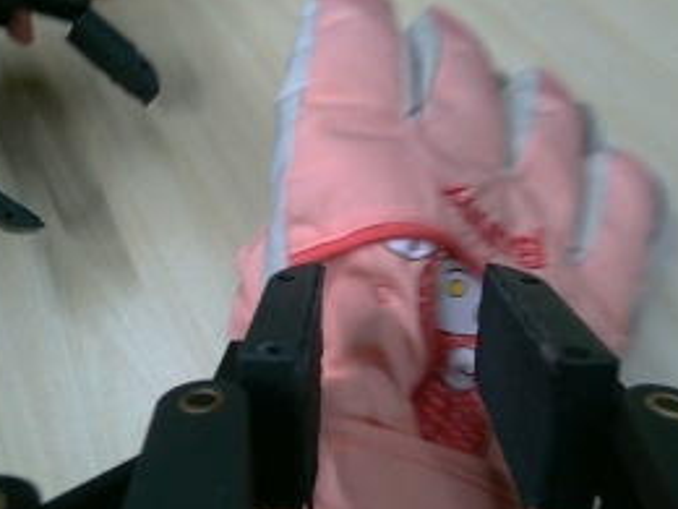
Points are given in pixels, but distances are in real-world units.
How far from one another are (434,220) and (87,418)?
15.3 centimetres

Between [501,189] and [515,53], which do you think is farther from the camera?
[515,53]

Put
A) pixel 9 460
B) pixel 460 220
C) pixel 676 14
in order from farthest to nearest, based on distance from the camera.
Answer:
1. pixel 676 14
2. pixel 9 460
3. pixel 460 220

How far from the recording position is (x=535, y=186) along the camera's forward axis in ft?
0.586

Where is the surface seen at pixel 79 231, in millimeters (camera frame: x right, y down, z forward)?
(-115, -10, 251)

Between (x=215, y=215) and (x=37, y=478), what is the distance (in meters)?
0.120

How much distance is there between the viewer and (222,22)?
290 mm

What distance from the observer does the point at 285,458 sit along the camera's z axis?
0.073 m

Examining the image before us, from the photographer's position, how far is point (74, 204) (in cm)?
25.8

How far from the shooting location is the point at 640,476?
2.35 inches

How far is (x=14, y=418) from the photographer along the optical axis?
0.720 feet

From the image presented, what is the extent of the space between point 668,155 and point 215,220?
18.0 cm

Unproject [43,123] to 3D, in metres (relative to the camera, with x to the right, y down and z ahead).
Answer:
(-0.148, -0.065, 0.285)

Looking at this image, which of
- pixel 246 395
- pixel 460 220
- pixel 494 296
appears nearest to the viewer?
pixel 246 395

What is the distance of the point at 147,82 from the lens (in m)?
0.244

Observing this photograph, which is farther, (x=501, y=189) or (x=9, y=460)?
(x=9, y=460)

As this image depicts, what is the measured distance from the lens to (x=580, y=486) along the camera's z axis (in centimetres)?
7.4

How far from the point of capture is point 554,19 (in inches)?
9.80

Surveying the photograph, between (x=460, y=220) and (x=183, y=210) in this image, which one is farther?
(x=183, y=210)

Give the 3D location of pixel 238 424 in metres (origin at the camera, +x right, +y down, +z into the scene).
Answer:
(-0.011, 0.019, 0.063)

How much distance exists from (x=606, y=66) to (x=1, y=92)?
11.67 inches

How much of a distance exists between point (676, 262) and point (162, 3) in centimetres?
27.5

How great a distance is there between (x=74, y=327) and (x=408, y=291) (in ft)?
0.517
